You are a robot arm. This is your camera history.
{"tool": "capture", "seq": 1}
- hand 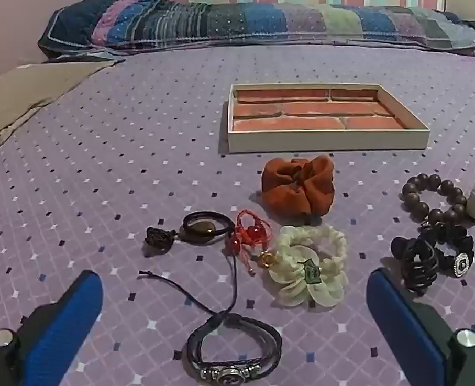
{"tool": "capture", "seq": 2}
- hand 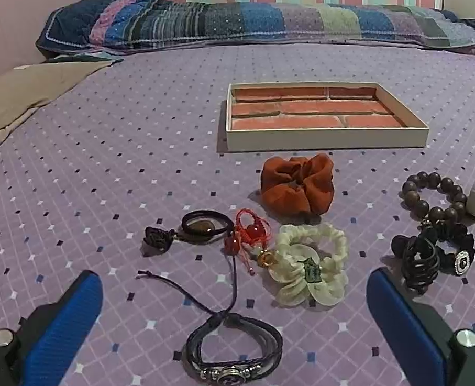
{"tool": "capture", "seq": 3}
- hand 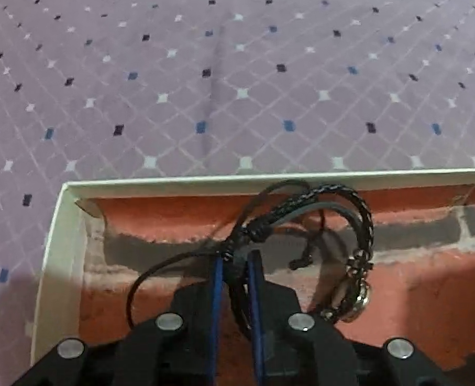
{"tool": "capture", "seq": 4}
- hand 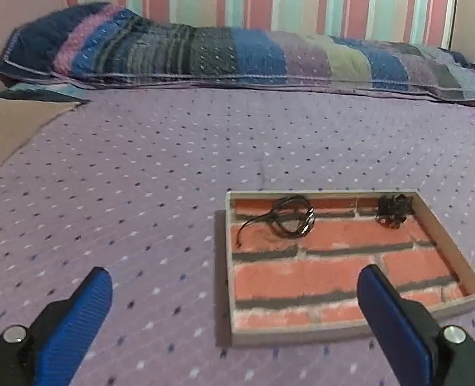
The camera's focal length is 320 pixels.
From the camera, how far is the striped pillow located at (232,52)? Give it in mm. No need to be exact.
1047
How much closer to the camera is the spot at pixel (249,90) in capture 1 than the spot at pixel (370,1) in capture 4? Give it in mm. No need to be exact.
765
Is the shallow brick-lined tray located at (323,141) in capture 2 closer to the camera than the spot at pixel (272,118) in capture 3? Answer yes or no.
no
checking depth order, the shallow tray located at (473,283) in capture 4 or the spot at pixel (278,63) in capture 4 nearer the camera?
shallow tray located at (473,283) in capture 4
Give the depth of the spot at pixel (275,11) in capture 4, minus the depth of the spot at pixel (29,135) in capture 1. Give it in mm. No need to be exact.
877
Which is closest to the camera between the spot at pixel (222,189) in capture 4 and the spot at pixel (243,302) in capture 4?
spot at pixel (243,302) in capture 4
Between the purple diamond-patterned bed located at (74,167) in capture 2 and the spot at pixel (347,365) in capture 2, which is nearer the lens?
spot at pixel (347,365) in capture 2
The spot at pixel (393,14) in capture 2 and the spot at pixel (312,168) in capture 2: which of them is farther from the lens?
spot at pixel (393,14) in capture 2
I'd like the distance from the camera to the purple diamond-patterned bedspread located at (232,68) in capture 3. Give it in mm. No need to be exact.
214
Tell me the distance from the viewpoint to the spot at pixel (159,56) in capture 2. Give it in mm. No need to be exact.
1107
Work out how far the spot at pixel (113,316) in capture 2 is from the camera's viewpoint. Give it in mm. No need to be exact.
256
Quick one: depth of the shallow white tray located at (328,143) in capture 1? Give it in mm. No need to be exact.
468
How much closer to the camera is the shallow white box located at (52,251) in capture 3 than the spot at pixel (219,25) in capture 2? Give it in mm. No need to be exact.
1073
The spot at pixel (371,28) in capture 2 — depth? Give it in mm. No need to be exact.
1159
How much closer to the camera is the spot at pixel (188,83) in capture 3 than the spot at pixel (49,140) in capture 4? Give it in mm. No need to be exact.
465
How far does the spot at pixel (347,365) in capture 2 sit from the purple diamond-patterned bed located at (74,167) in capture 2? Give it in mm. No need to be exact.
454
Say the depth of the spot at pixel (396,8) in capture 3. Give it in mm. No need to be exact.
273
